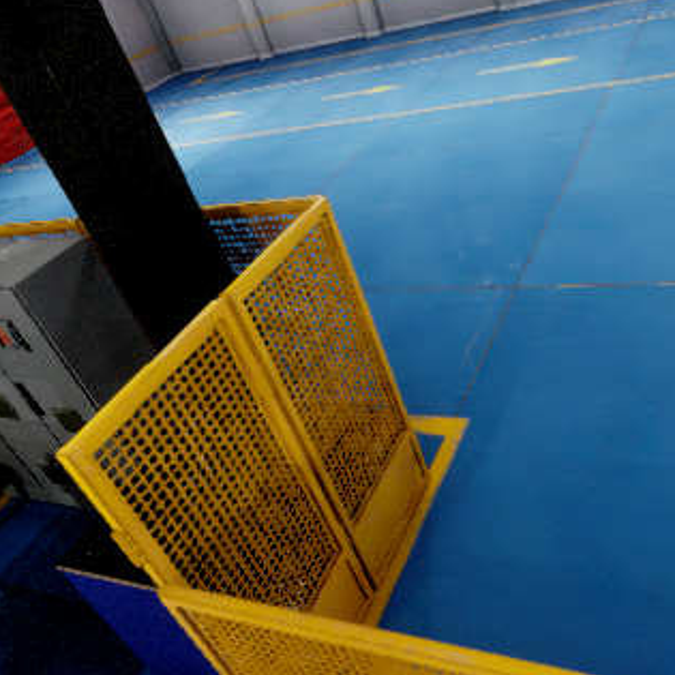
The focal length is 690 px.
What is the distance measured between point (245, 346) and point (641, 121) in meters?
8.00

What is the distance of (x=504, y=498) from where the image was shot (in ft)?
15.0

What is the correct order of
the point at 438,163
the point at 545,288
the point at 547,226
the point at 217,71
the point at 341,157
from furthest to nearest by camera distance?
the point at 217,71, the point at 341,157, the point at 438,163, the point at 547,226, the point at 545,288

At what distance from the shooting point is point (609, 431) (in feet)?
15.4

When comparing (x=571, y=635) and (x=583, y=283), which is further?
(x=583, y=283)

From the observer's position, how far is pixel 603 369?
17.2 ft

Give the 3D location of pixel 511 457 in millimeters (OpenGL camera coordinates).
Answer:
(1284, -867, -4851)

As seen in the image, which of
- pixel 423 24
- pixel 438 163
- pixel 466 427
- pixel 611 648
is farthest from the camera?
pixel 423 24

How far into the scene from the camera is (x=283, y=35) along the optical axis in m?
21.9

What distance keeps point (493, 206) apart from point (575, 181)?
1.07 meters

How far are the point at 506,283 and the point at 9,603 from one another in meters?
4.97

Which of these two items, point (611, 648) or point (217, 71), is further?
point (217, 71)

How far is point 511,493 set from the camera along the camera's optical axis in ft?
15.0

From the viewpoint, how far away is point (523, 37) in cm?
1489

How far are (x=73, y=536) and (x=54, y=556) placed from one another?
0.19 m

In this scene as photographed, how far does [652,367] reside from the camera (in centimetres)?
507

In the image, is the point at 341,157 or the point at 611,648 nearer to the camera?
the point at 611,648

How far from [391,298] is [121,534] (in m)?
4.88

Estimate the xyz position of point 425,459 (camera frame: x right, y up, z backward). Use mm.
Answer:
(696, -919, -5154)

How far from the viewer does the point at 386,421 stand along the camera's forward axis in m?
4.51

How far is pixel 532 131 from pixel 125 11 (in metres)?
17.5

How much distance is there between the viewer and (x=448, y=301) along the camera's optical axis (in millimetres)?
6879

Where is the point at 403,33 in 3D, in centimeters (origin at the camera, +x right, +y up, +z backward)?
(200, 866, -1932)
